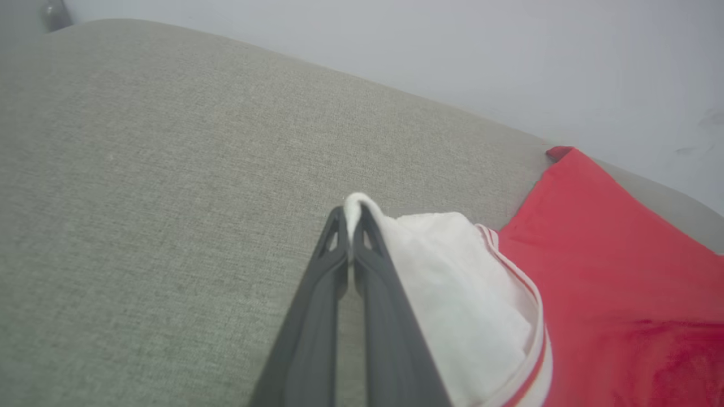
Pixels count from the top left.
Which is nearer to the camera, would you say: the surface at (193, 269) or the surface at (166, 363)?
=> The surface at (166, 363).
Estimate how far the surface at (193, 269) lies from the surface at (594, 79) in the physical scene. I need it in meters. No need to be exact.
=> 0.72 meters.
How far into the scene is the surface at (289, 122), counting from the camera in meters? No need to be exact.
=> 0.25 meters.
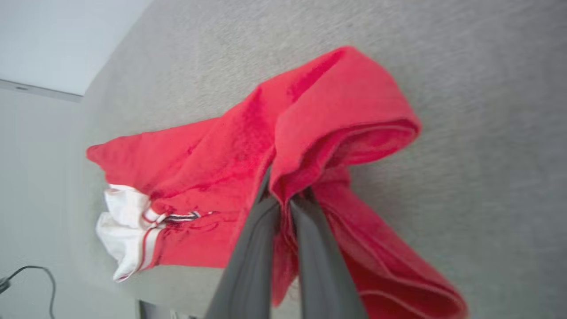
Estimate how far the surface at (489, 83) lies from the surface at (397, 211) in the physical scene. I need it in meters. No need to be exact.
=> 0.09 meters.
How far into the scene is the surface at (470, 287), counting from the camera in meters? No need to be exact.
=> 0.11 meters.
